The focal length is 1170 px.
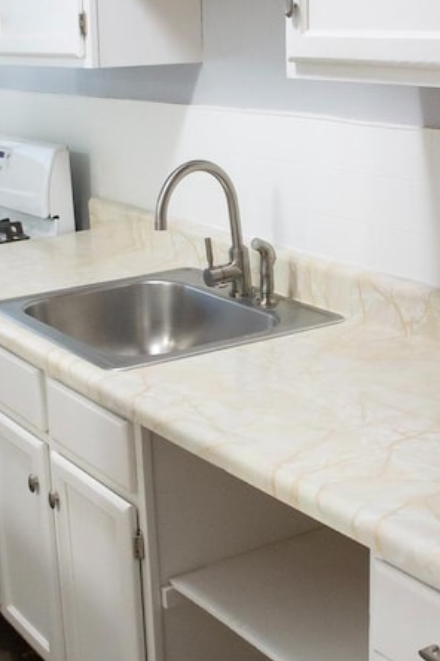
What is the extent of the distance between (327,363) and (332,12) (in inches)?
24.8

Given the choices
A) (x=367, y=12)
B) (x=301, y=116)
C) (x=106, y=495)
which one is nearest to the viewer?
(x=367, y=12)

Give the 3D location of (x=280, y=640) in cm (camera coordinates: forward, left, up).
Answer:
(190, -10, -50)

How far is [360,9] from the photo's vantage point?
6.00 feet

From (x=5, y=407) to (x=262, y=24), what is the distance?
1036 millimetres

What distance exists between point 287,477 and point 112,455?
1.81 feet

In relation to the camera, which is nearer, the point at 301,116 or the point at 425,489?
the point at 425,489

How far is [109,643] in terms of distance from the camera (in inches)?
89.6

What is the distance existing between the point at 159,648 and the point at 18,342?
67 cm

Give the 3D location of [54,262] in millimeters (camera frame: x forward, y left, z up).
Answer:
(3037, 431, 178)

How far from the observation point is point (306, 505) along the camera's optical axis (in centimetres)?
159

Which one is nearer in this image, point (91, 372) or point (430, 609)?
point (430, 609)

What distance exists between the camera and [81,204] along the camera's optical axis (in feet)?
11.7

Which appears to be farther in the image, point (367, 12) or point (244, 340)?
point (244, 340)

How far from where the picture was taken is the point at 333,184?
250 centimetres

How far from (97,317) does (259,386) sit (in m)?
0.82

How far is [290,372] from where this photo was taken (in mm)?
2093

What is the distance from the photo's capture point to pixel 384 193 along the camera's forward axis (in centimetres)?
236

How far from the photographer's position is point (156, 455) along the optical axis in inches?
80.6

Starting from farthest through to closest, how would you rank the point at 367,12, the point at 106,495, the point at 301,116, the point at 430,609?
the point at 301,116, the point at 106,495, the point at 367,12, the point at 430,609

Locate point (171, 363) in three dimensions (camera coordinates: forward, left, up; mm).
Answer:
(2169, 90, -60)

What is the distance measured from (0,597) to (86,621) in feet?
1.61

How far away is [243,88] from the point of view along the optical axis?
2.76 metres
